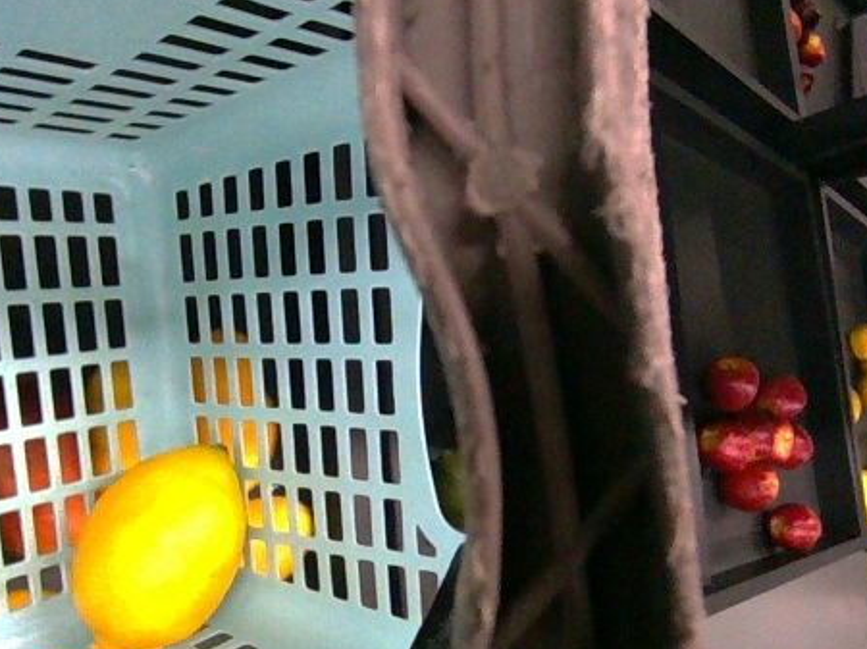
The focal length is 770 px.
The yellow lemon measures 3 inches across.
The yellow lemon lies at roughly 12 inches from the camera.
